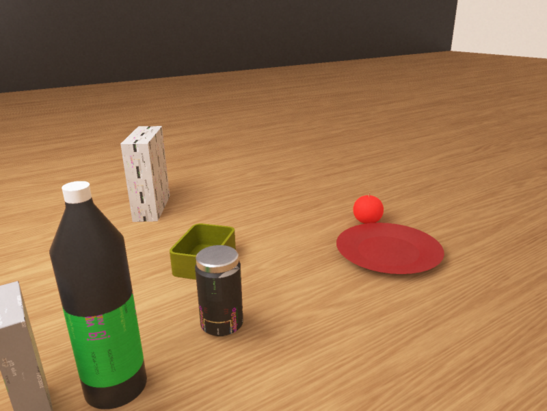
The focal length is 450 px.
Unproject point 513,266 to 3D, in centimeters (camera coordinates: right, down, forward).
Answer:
(50.0, 12.8, 94.2)

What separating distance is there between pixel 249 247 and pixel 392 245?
12.70 inches

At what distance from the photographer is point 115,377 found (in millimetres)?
602

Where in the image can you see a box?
(145,172)

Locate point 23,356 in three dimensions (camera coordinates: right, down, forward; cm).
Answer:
(-29.1, 17.5, 52.6)

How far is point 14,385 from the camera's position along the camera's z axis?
0.531 m

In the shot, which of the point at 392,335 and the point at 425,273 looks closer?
the point at 392,335

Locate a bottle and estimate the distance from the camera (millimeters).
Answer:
(98, 301), 553 millimeters

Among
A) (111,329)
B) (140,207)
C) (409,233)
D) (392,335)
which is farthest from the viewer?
(140,207)

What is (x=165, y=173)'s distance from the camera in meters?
1.258

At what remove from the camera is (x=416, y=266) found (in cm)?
92.9

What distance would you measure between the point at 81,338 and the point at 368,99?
2.332 meters

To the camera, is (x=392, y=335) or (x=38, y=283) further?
(x=38, y=283)

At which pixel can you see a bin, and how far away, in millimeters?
[196, 243], 1034 millimeters

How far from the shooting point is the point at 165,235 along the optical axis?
42.84 inches

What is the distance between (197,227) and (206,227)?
1.9cm

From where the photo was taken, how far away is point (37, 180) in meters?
1.452

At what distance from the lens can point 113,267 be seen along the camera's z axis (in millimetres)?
552

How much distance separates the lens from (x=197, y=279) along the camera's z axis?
72.1cm

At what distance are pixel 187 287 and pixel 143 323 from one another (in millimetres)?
124

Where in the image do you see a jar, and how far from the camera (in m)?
(219, 290), 0.711 m
